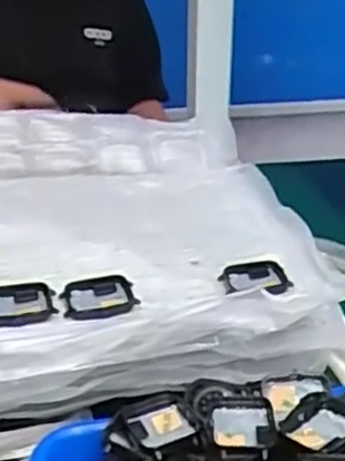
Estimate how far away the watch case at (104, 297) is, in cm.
50.4
